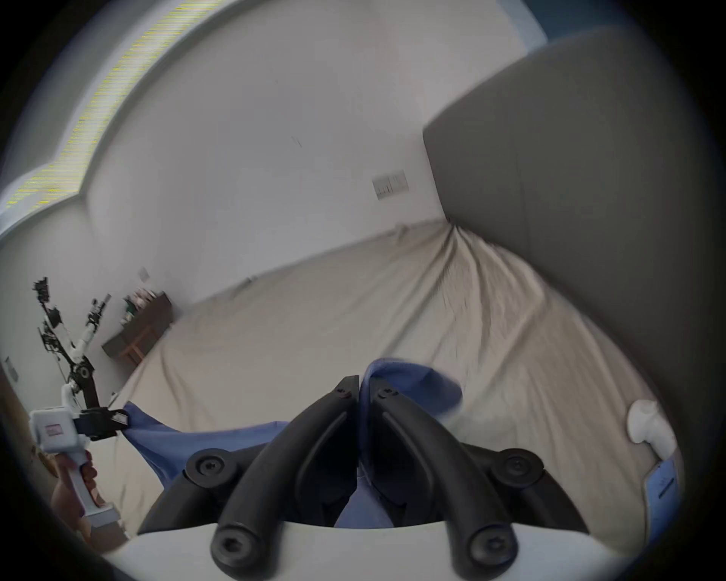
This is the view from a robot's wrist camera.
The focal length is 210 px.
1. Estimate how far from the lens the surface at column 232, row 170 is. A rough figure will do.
Around 100 centimetres.
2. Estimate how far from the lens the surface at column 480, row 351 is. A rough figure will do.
Around 35 centimetres.
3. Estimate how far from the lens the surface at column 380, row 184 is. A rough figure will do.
Around 108 centimetres.
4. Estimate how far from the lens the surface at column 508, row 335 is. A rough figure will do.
Around 35 centimetres.
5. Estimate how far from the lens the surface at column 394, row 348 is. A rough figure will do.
Around 44 centimetres.
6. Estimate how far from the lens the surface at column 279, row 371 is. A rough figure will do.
Around 49 centimetres.
